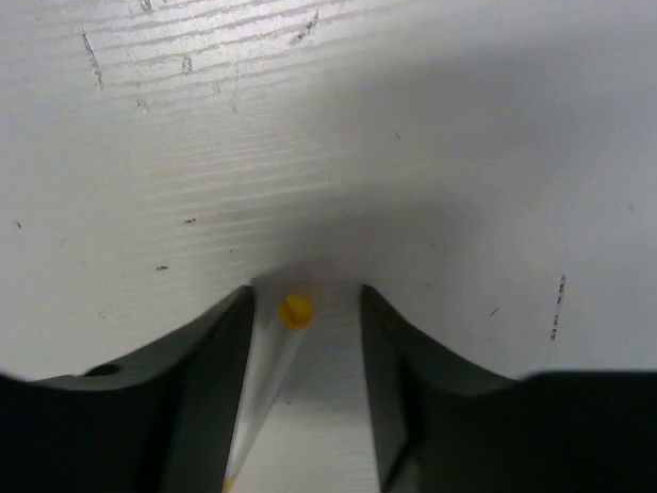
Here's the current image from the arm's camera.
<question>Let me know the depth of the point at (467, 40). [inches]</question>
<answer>Seen from the camera, the point at (467, 40) lies at a depth of 4.6 in.</answer>
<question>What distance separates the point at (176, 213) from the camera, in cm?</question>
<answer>The camera is separated from the point at (176, 213) by 14.1 cm.</answer>
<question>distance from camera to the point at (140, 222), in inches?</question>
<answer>The z-distance from the camera to the point at (140, 222) is 5.6 in.</answer>
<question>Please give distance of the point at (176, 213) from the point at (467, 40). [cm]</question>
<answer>The real-world distance between the point at (176, 213) and the point at (467, 40) is approximately 10.5 cm.</answer>
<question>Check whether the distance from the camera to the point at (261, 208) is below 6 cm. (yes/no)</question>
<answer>no</answer>
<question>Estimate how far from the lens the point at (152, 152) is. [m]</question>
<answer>From the viewpoint of this photo, the point at (152, 152) is 0.133 m away.</answer>
